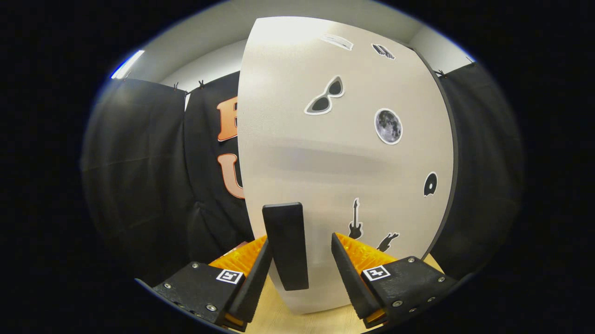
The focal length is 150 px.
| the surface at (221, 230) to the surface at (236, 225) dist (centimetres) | 14.6 |
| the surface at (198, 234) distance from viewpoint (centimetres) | 74.1 |
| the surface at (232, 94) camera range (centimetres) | 68.7 |
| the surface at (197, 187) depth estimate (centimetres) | 76.7 |
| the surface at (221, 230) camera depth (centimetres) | 81.8 |
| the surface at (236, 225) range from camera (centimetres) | 80.5 |
